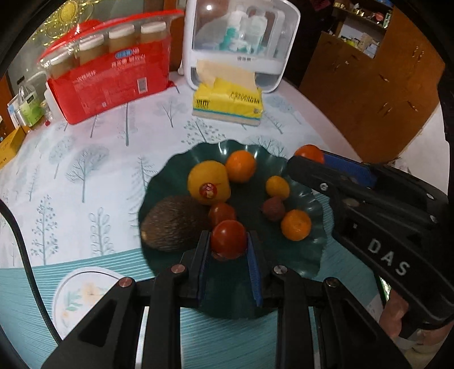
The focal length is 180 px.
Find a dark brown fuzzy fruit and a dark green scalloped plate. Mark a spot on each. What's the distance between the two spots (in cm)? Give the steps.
Dark brown fuzzy fruit: pixel (174, 224), depth ≈ 15.1 cm
Dark green scalloped plate: pixel (227, 292), depth ≈ 16.8 cm
Difference in the image plane ≈ 9.3 cm
Depth difference = 16.8 − 15.1 = 1.7 cm
Total distance = √(difference in the image plane² + depth difference²) = √(9.3² + 1.7²) = 9.5 cm
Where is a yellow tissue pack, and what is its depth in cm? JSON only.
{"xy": [227, 94], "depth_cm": 28.2}
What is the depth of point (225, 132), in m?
0.31
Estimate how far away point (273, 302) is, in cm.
6.6
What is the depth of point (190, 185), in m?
0.20
